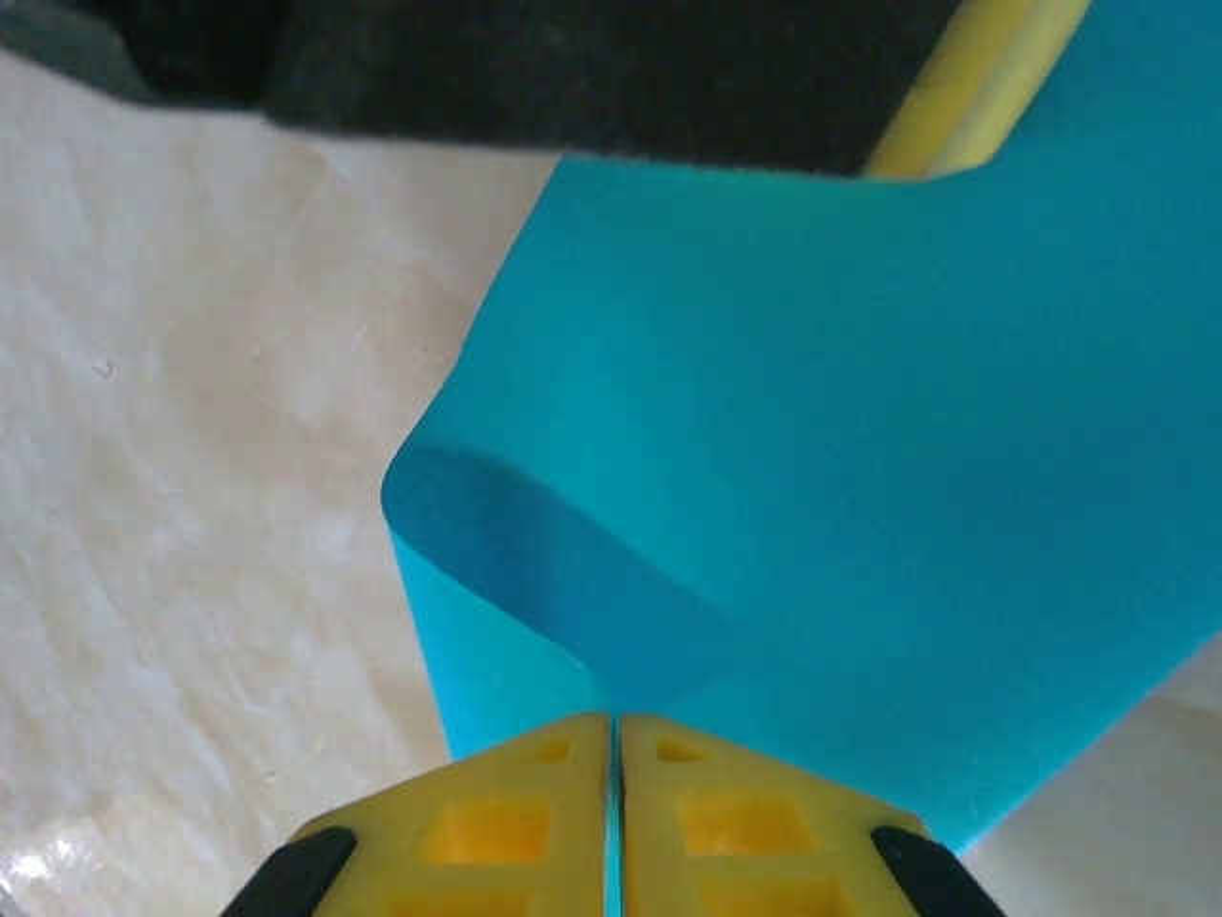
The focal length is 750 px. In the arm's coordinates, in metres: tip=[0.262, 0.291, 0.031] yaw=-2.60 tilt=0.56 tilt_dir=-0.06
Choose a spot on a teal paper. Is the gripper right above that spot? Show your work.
Teal paper: pixel (821, 472)
Going straight down, the gripper lands at: (678, 685)
Offset right in the image: about 0.022 m
Offset up in the image: about 0.035 m
Image right, in the arm's axes = (cos(yaw), sin(yaw)) = (cos(-2.60), sin(-2.60)) = (-0.857, -0.516)
Image up, in the arm's axes = (-sin(yaw), cos(yaw)) = (0.516, -0.857)
Move = offset right * image right + offset up * image up = 0.022 * (-0.857, -0.516) + 0.035 * (0.516, -0.857) = (-0.001, -0.041) m
Target = tip + move = (0.262, 0.291) + (-0.001, -0.041) = (0.261, 0.250) m
Length of the move = sqrt((-0.001)^2 + (-0.041)^2) = 0.041 m
Lined up (within 0.02 m)? 0.041 >= 0.02, so no
